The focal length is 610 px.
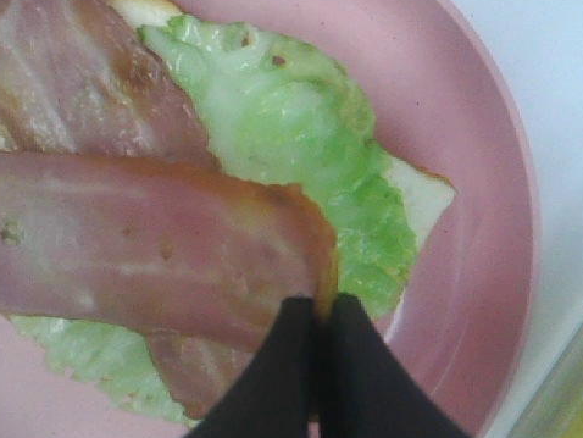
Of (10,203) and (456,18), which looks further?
(456,18)

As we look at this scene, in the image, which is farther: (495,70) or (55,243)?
(495,70)

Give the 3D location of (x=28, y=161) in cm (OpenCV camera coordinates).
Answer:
(-6.3, -1.4, 15.0)

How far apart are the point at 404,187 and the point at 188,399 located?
0.089m

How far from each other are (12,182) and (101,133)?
0.025 metres

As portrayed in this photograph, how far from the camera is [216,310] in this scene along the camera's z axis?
5.58 inches

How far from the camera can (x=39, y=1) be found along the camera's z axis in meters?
0.158

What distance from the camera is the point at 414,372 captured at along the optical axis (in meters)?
0.217

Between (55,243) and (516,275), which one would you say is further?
(516,275)

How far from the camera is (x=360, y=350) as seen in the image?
0.096 meters

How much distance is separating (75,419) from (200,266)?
8.9 cm

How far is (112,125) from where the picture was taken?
0.532ft

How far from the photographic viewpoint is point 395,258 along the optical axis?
0.189 metres

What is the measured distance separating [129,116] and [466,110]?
10.9 cm

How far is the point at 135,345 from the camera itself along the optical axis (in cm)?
17.4

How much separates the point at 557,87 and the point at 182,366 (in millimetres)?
169

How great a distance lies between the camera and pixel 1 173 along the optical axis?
14.9 centimetres

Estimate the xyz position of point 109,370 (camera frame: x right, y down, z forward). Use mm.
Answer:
(-50, 41, 174)

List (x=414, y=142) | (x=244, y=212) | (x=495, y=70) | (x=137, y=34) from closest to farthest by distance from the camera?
(x=244, y=212) → (x=137, y=34) → (x=495, y=70) → (x=414, y=142)

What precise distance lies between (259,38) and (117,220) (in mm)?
68

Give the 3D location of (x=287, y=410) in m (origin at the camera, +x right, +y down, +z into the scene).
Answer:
(0.000, 0.024, 0.080)

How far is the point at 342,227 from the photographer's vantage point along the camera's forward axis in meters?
0.183

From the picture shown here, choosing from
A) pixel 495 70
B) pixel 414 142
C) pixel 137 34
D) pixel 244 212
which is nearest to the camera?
pixel 244 212
